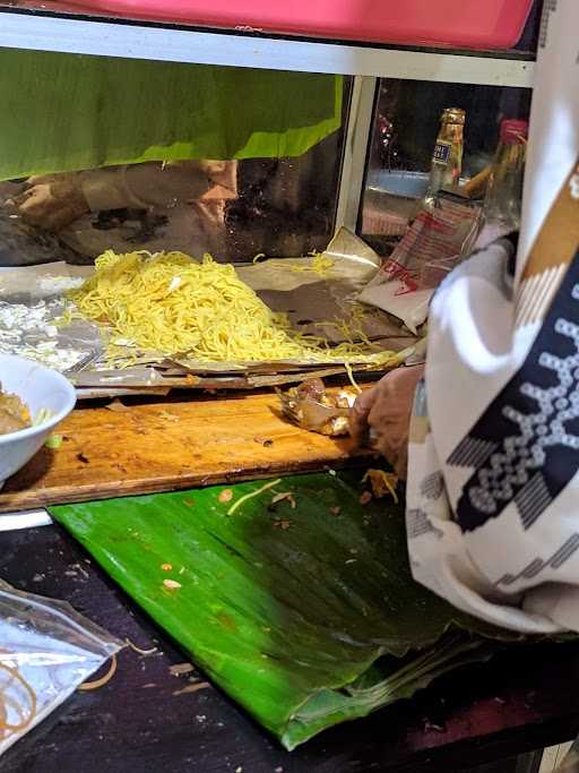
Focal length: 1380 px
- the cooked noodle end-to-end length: 0.33 m
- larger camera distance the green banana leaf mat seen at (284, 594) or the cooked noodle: the cooked noodle
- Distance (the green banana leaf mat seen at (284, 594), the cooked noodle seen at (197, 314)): 0.49 m
